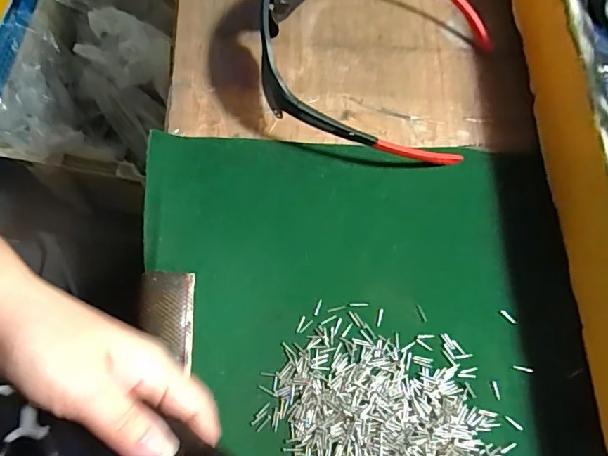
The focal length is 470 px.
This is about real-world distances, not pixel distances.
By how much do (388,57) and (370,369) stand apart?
0.808 feet

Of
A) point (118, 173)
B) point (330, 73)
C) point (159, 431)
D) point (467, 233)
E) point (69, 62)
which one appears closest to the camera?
point (159, 431)

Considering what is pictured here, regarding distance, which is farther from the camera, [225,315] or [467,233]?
[467,233]

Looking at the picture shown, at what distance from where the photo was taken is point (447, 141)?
379 mm

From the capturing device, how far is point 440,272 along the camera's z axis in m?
0.336

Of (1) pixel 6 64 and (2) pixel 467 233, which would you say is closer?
(2) pixel 467 233

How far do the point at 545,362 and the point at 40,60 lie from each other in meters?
0.969

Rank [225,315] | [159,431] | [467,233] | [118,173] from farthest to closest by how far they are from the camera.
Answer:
[118,173]
[467,233]
[225,315]
[159,431]

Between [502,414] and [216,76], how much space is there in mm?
310

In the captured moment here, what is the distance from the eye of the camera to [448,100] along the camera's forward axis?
1.278 feet

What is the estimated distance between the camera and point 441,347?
1.035ft

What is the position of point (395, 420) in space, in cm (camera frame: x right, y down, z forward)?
(5.5, 12.0, 29.2)

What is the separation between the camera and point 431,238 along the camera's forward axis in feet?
1.125

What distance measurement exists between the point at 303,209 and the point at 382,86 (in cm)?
12.2

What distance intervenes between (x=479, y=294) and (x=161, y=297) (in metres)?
0.214

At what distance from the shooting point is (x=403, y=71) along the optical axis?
39.6cm

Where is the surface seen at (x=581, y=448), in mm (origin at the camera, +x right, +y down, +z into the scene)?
(167, 136, 302)

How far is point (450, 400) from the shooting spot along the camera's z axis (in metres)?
0.303

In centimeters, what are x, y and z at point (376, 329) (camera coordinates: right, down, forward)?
(4.6, 6.7, 31.5)

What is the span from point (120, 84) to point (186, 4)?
0.555m

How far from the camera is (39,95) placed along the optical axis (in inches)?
32.79

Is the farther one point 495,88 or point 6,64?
point 6,64

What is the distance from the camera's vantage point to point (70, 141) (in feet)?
2.803
